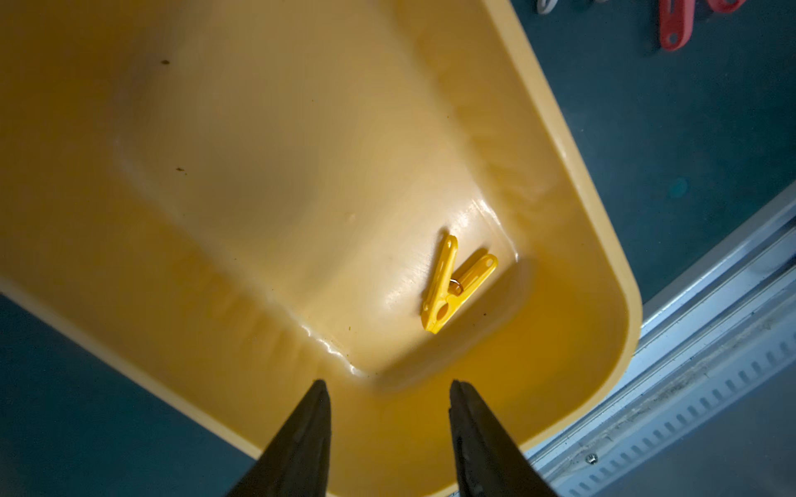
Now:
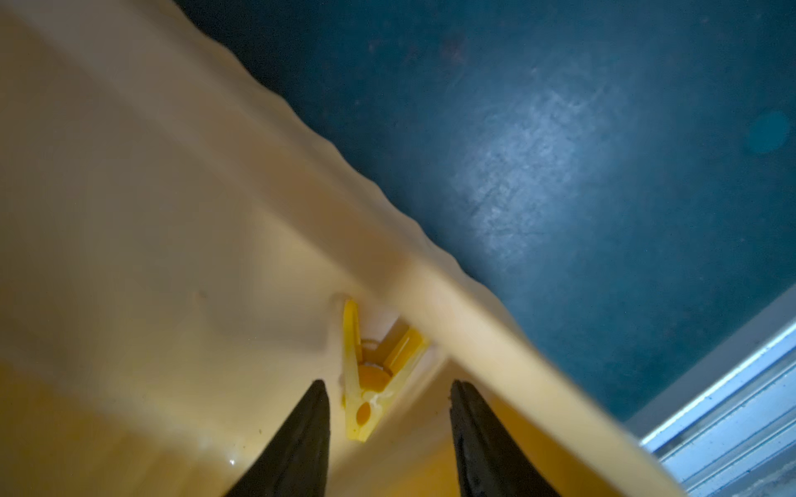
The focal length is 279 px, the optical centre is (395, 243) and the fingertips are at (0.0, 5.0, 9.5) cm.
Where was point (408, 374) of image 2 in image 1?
[477, 285]
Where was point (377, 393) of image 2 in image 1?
[456, 296]
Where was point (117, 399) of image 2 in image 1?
[256, 287]
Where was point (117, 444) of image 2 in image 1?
[257, 321]
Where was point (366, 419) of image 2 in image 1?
[443, 315]
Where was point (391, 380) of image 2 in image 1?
[463, 291]
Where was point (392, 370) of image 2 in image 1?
[462, 285]
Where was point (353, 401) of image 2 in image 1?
[434, 305]
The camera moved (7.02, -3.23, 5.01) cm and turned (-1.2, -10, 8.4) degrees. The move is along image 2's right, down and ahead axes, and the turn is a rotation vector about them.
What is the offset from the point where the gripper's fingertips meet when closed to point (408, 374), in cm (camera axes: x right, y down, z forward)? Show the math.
Same point in image 1: (477, 285)
Lens distortion: small
Without the rotation = (477, 285) rotated by (1.2, 10, -8.4) degrees = (538, 265)
Disparity in x = 538 − 408 = 130 px
Pixels from centre = 538 − 395 = 143 px
Depth = (focal length × move right − pixels from centre × move ahead) ÷ disparity = (279 × 7.02 − 143 × 5.01) ÷ 130 = (1958.58 − 716.43) ÷ 130 = 1242.15 ÷ 130 = 9.6 cm
Right of the camera ≈ 0.5 cm
Down from the camera ≈ 4.2 cm
Offset = (right, down, depth) − fingertips = (0.5, 4.2, 9.6) − (0.0, 5.0, 9.5) = (0.5, -0.8, 0.1) cm
Between the fingers? yes
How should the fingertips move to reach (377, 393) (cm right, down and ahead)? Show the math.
Same point in image 1: (456, 296)
Lens distortion: small
Without the rotation = (456, 296) rotated by (1.2, 10, -8.4) degrees = (516, 279)
Disparity in x = 516 − 377 = 139 px
Pixels from centre = 516 − 395 = 121 px
Depth = (focal length × move right − pixels from centre × move ahead) ÷ disparity = (279 × 7.02 − 121 × 5.01) ÷ 139 = (1958.58 − 606.21) ÷ 139 = 1352.37 ÷ 139 = 9.7 cm
Right of the camera ≈ -0.6 cm
Down from the camera ≈ 4.9 cm
Offset = (right, down, depth) − fingertips = (-0.6, 4.9, 9.7) − (0.0, 5.0, 9.5) = (-0.6, -0.1, 0.2) cm
Between the fingers? yes
